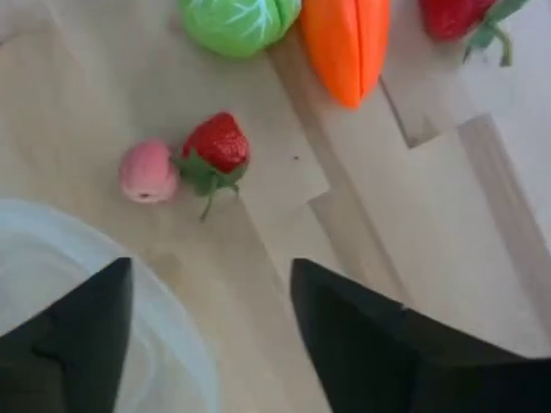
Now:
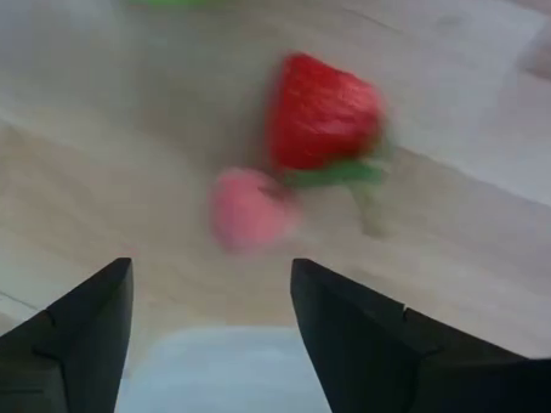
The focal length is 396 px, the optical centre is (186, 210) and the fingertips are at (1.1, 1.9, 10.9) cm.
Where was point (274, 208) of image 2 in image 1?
[168, 172]
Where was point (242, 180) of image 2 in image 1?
[163, 144]
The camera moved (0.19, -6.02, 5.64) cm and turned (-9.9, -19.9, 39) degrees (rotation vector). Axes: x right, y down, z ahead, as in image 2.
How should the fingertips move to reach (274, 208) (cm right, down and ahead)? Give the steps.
Same point in image 1: (168, 172)
Lens distortion: small
Without the rotation = (168, 172) rotated by (9.9, 19.9, -39) degrees = (254, 78)
Parallax in y = 78 − 208 = -130 px
Pixels from centre = 78 − 210 = -132 px
Depth = (focal length × move down − pixels from centre × move ahead) / parallax = (396 × (-6.02) − (-132) × 5.64) / (-130) = (-2383.92 − (-744.48)) / (-130) = -1639.44 / (-130) = 12.6 cm
Right of the camera = (x − centre x) × depth / focal length = (274 − 186) × 12.6 / 396 = 2.8 cm
Down from the camera = (y − centre y) × depth / focal length = (208 − 210) × 12.6 / 396 = -0.1 cm
From the fingertips = (right, down, depth) − fingertips = (2.8, -0.1, 12.6) − (1.1, 1.9, 10.9) = (1.7, -2.0, 1.7) cm
Between the fingers? no
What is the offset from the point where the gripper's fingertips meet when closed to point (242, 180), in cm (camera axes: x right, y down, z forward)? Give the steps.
Same point in image 1: (163, 144)
Lens distortion: small
Without the rotation = (163, 144) rotated by (9.9, 19.9, -39) degrees = (231, 58)
Parallax in y = 58 − 180 = -122 px
Pixels from centre = 58 − 210 = -152 px
Depth = (focal length × move down − pixels from centre × move ahead) / parallax = (396 × (-6.02) − (-152) × 5.64) / (-122) = (-2383.92 − (-857.28)) / (-122) = -1526.64 / (-122) = 12.5 cm
Right of the camera = (x − centre x) × depth / focal length = (242 − 186) × 12.5 / 396 = 1.8 cm
Down from the camera = (y − centre y) × depth / focal length = (180 − 210) × 12.5 / 396 = -0.9 cm
From the fingertips = (right, down, depth) − fingertips = (1.8, -0.9, 12.5) − (1.1, 1.9, 10.9) = (0.7, -2.8, 1.6) cm
Between the fingers? no
